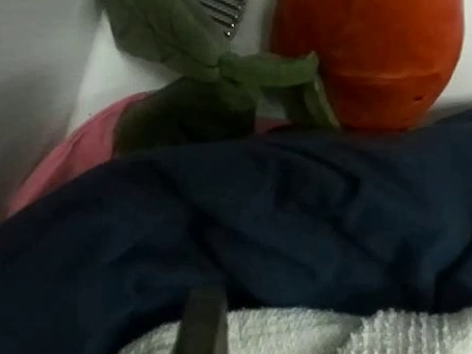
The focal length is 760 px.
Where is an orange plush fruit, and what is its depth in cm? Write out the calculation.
Location: (368, 13)
Endpoints: (272, 28), (463, 28)
Size in the image = 463 - 272 = 191 px
Actual size ≈ 7.5 cm
Depth = focal length · actual size / size in the image = 760 · 7.5 / 191 = 29.8 cm
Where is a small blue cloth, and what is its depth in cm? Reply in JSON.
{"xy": [349, 223], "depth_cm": 28.8}
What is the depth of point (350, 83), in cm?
28.6
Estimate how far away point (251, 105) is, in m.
0.314
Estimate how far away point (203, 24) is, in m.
0.298
